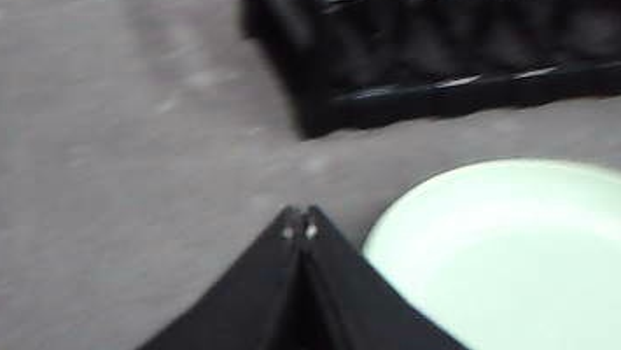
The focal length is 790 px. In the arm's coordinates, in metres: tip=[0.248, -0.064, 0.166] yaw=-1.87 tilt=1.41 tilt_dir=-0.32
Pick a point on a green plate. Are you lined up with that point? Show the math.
Green plate: at (576, 273)
Where the gripper would land, going straight down: below the picture
Gap right in the picture ≈ 0.143 m
Gap up in the picture ≈ 0.162 m
Picture right, in the arm's axes = (cos(yaw), sin(yaw)) = (cos(-1.87), sin(-1.87)) = (-0.295, -0.956)
Picture up, in the arm's axes = (-sin(yaw), cos(yaw)) = (0.956, -0.295)
Move = gap right × picture right + gap up × picture up = 0.143 × (-0.295, -0.956) + 0.162 × (0.956, -0.295) = (0.113, -0.184) m
Goal = tip + move = (0.248, -0.064) + (0.113, -0.184) = (0.361, -0.248) m
Length of the move = √(0.113² + (-0.184)²) = 0.216 m
Lined up (within 0.02 m)? 0.216 ≥ 0.02, so no
